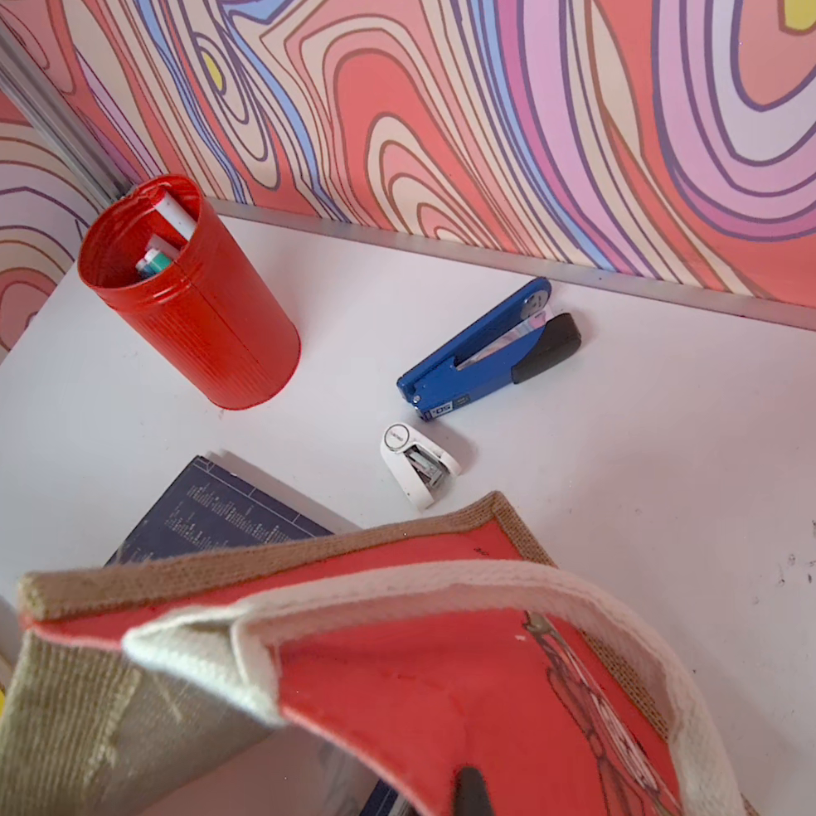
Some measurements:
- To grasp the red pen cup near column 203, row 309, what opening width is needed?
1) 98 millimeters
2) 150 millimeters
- 1
